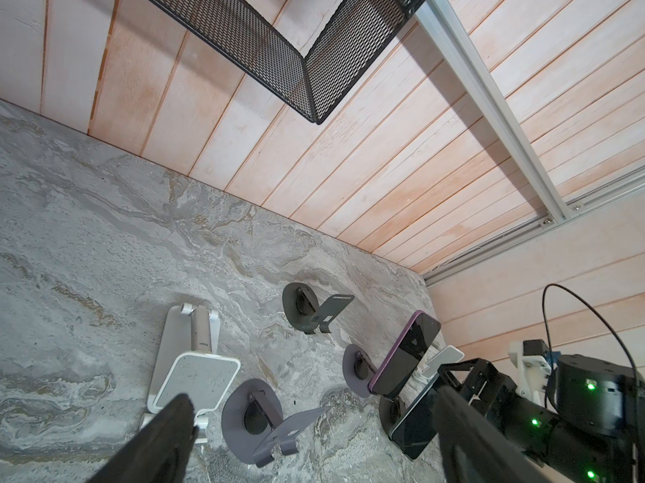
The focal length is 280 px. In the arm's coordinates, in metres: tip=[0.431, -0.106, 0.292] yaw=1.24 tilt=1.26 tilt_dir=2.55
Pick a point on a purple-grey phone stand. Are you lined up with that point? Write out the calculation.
Purple-grey phone stand: pixel (256, 429)
Spot straight below the gripper: (120, 468)
Offset right in the image ≈ 0.136 m
Offset up in the image ≈ 0.040 m
Image right, in the arm's axes = (cos(yaw), sin(yaw)) = (cos(1.24), sin(1.24)) = (0.325, 0.946)
Image up, in the arm's axes = (-sin(yaw), cos(yaw)) = (-0.946, 0.325)
Move = offset right * image right + offset up * image up = 0.136 * (0.325, 0.946) + 0.040 * (-0.946, 0.325) = (0.006, 0.142) m
Goal = tip + move = (0.431, -0.106) + (0.006, 0.142) = (0.437, 0.036) m
Distance to move = sqrt(0.006^2 + 0.142^2) = 0.142 m
Lined up (within 0.02 m)? 0.142 >= 0.02, so no
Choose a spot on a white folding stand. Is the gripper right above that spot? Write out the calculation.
White folding stand: pixel (192, 370)
Spot straight below the gripper: (120, 468)
Offset right in the image ≈ 0.022 m
Offset up in the image ≈ 0.068 m
Image right, in the arm's axes = (cos(yaw), sin(yaw)) = (cos(1.24), sin(1.24)) = (0.325, 0.946)
Image up, in the arm's axes = (-sin(yaw), cos(yaw)) = (-0.946, 0.325)
Move = offset right * image right + offset up * image up = 0.022 * (0.325, 0.946) + 0.068 * (-0.946, 0.325) = (-0.057, 0.043) m
Goal = tip + move = (0.431, -0.106) + (-0.057, 0.043) = (0.374, -0.063) m
Distance to move = sqrt((-0.057)^2 + 0.043^2) = 0.071 m
Lined up (within 0.02 m)? 0.071 >= 0.02, so no
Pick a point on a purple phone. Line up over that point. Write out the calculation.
Purple phone: pixel (418, 335)
Spot straight below the gripper: (120, 468)
Offset right in the image ≈ 0.341 m
Offset up in the image ≈ 0.165 m
Image right, in the arm's axes = (cos(yaw), sin(yaw)) = (cos(1.24), sin(1.24)) = (0.325, 0.946)
Image up, in the arm's axes = (-sin(yaw), cos(yaw)) = (-0.946, 0.325)
Move = offset right * image right + offset up * image up = 0.341 * (0.325, 0.946) + 0.165 * (-0.946, 0.325) = (-0.045, 0.376) m
Goal = tip + move = (0.431, -0.106) + (-0.045, 0.376) = (0.386, 0.270) m
Distance to move = sqrt((-0.045)^2 + 0.376^2) = 0.379 m
Lined up before moving (within 0.02 m)? 0.379 >= 0.02, so no
